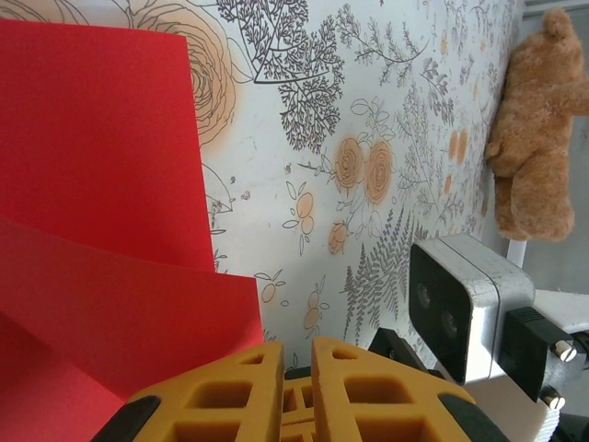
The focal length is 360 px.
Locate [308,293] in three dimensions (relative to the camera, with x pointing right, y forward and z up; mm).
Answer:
(9, 180, -36)

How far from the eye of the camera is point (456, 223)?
43.2 centimetres

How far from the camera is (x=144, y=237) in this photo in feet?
0.329

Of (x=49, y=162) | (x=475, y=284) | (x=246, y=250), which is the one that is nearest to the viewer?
(x=49, y=162)

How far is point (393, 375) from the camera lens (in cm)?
7.1

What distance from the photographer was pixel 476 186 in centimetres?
49.0

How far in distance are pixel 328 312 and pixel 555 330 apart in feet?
0.368

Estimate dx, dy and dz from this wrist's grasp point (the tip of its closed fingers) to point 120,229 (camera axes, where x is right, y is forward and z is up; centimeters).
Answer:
(-4.7, 0.1, 3.3)

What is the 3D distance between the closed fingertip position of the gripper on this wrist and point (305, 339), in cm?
9.5

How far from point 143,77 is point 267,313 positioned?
0.339 ft

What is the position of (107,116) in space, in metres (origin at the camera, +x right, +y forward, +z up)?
(-0.044, 0.086, 0.025)

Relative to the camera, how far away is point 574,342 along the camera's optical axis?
0.356 feet

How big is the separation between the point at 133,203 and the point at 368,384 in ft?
0.237

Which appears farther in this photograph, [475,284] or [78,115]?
[475,284]

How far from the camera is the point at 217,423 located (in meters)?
0.059

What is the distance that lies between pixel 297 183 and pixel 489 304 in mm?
85

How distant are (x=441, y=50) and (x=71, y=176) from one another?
0.950 ft

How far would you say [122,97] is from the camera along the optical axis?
0.289 ft

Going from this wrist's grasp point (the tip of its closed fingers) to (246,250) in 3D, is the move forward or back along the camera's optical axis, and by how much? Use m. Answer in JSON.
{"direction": "forward", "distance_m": 0.044}

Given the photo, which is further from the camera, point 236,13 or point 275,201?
point 275,201

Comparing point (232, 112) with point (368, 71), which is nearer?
point (232, 112)

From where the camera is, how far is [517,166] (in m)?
0.477

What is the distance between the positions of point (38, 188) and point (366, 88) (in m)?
0.163

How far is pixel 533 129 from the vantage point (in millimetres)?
461

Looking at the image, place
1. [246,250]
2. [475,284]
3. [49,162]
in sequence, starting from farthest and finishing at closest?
[246,250]
[475,284]
[49,162]

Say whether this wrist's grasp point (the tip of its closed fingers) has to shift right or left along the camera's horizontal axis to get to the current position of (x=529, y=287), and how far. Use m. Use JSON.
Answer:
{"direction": "right", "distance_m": 0.073}

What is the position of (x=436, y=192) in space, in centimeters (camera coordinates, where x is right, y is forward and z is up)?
(13.7, 33.8, 2.6)
